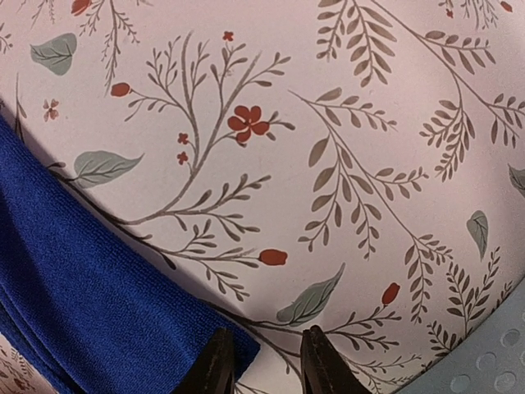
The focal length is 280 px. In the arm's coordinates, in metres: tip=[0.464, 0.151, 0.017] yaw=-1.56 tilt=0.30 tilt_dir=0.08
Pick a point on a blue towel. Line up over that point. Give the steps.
Blue towel: pixel (90, 312)
Where the gripper would land: (267, 325)
Offset right in the picture ≈ -0.077 m
Offset up in the picture ≈ 0.002 m
Picture right, in the arm's axes = (cos(yaw), sin(yaw)) = (cos(-1.56), sin(-1.56)) = (0.011, -1.000)
Picture up, in the arm's axes = (-sin(yaw), cos(yaw)) = (1.000, 0.011)
Move = offset right * picture right + offset up * picture up = -0.077 * (0.011, -1.000) + 0.002 * (1.000, 0.011) = (0.001, 0.077) m
Target = tip + move = (0.464, 0.151) + (0.001, 0.077) = (0.465, 0.228) m
Distance to move = sqrt(0.001^2 + 0.077^2) = 0.077 m
Lined up before moving (within 0.02 m)? 0.077 >= 0.02, so no
